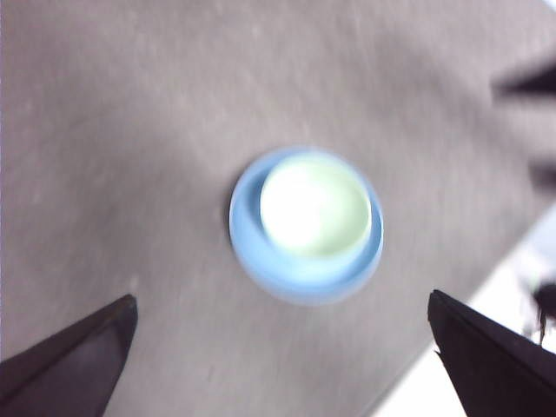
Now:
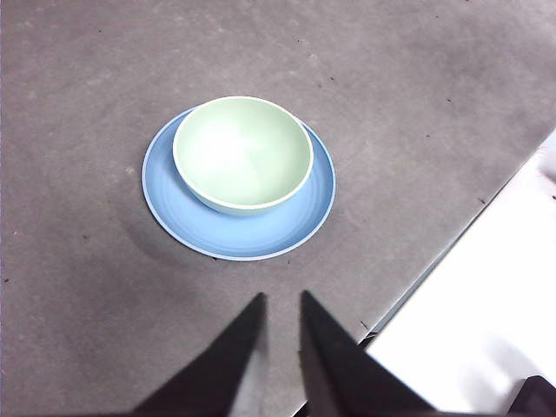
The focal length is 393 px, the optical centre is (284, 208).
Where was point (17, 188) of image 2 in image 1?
[33, 303]
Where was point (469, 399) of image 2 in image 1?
out of view
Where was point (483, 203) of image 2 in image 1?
hidden
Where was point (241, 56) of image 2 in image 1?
[243, 144]
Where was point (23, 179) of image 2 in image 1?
[38, 292]
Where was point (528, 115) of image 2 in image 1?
[511, 213]
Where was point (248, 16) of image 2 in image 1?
[252, 94]
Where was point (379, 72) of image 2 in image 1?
[375, 163]
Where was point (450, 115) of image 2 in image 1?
[437, 214]
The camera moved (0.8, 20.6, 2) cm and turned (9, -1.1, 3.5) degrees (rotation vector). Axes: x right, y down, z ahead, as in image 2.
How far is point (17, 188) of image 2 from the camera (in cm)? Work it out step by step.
Same point in image 1: (33, 303)
Lens distortion: small
Without the rotation = (33, 303) rotated by (-9, 1.1, -3.5) degrees = (38, 386)
Shift in y = 386 - 188 = 198 px
Pixels from centre = 386 - 208 = 178 px
Depth = (focal length · move down - pixels from centre · move ahead) / shift = (393 · 20.6 - 178 · 2) / 198 = (8095.8 - 356) / 198 = 7739.8 / 198 = 39.1 cm
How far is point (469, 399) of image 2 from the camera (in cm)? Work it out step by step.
Same point in image 1: out of view, so can't triangulate
Estimated depth ≈ 35.4 cm
